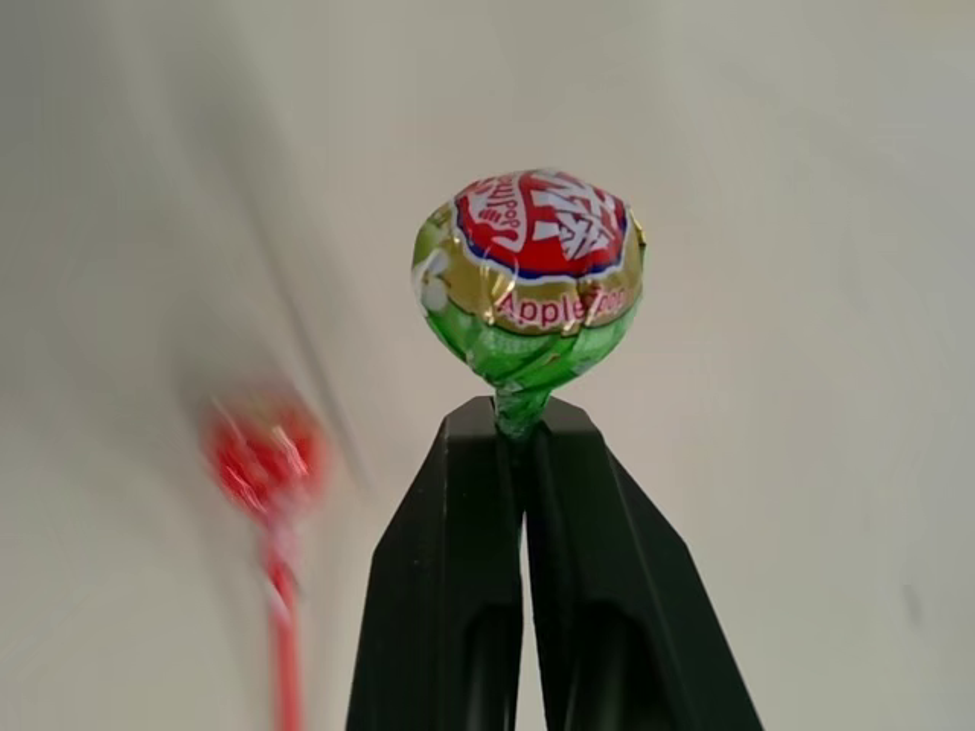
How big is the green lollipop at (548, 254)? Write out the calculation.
Actual size ~ 2.8 cm
Edges: (451, 350), (610, 195)
Apparent size = sqrt((610 - 451)**2 + (350 - 195)**2) = 222 px
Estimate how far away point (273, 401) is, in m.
0.15
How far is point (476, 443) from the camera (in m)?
0.08
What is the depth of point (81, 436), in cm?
13.5
